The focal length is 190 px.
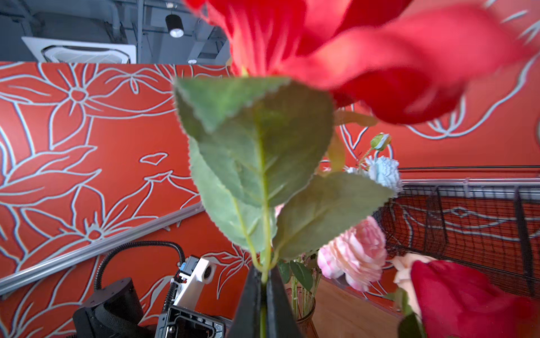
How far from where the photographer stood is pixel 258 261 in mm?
86

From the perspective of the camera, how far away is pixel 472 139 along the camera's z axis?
1.259 feet

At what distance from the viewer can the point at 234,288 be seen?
78.6 cm

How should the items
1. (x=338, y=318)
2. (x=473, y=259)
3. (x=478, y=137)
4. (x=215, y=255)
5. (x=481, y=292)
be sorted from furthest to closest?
(x=215, y=255) > (x=338, y=318) > (x=473, y=259) > (x=478, y=137) > (x=481, y=292)

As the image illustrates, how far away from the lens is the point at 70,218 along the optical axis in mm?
534

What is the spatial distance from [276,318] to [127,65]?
0.817m

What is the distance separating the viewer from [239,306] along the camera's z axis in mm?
68

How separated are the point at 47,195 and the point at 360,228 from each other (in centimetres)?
75.6

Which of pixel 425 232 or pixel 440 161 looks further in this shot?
pixel 425 232

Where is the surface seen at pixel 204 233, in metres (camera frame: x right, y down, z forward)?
(-0.230, 0.257, 0.736)

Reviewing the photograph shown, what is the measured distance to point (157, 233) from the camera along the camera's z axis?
0.645 metres

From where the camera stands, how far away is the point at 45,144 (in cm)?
51.6

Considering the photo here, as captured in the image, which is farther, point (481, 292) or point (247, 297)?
point (481, 292)

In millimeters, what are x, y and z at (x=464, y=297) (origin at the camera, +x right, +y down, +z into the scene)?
(125, 78, 117)

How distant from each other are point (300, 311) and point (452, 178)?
1.428 feet

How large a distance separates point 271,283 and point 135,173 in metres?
0.698

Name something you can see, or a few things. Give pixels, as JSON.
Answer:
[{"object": "ceiling lamp", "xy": [174, 25]}]

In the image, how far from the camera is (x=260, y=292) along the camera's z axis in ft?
0.246
